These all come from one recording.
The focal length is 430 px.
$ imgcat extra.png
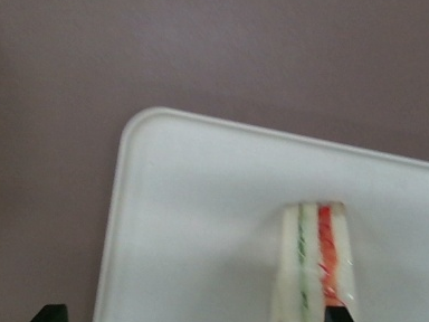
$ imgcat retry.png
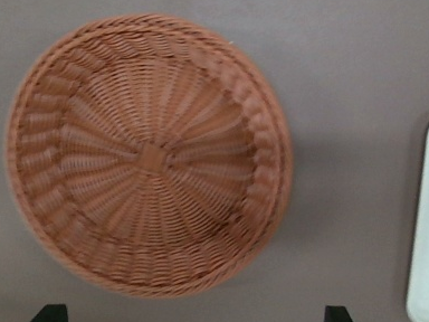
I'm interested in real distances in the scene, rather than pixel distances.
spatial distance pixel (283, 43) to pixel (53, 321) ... 385 mm.
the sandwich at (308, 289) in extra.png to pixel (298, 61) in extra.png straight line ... 174 mm.
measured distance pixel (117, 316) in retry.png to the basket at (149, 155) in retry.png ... 217 mm.
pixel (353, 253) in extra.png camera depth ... 352 mm.
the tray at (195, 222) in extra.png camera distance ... 366 mm.
